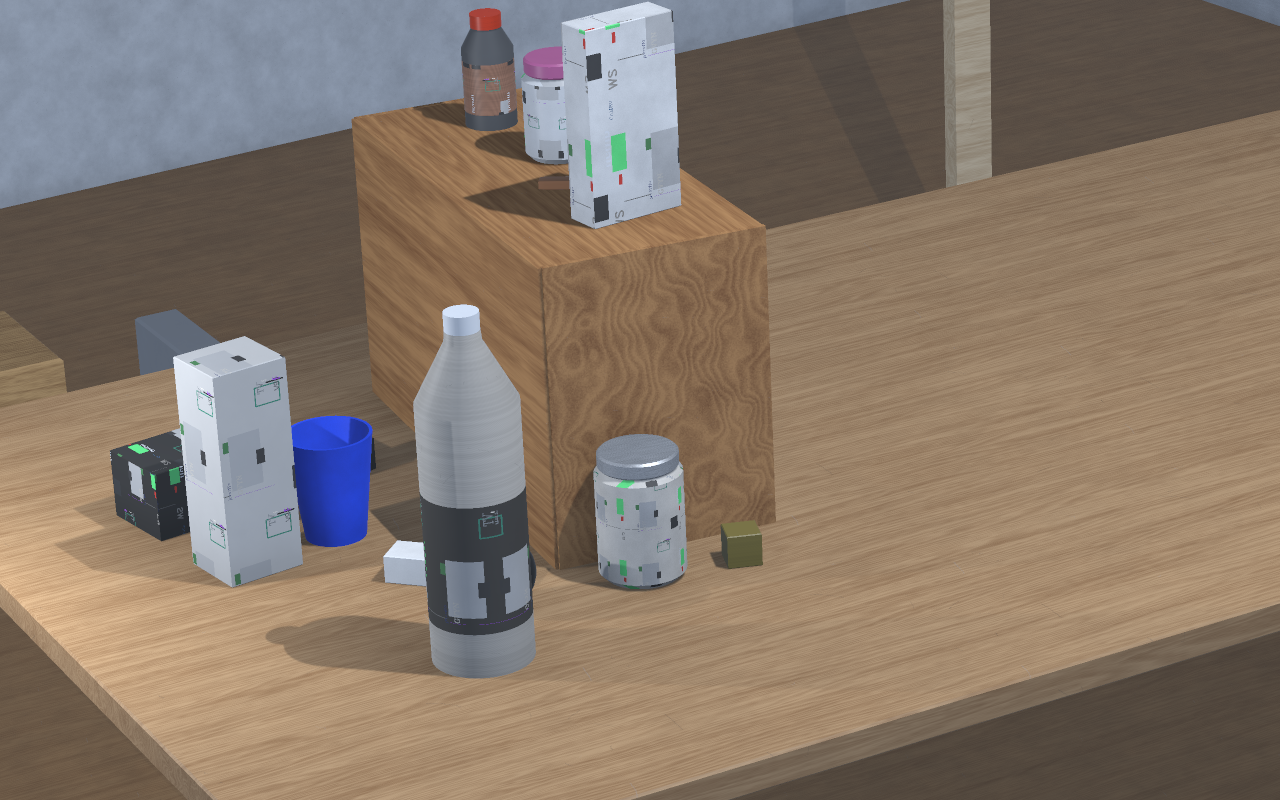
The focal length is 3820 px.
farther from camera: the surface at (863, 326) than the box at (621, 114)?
yes
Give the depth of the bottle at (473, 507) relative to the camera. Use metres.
3.12 m
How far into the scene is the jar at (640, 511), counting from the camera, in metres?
3.29 m
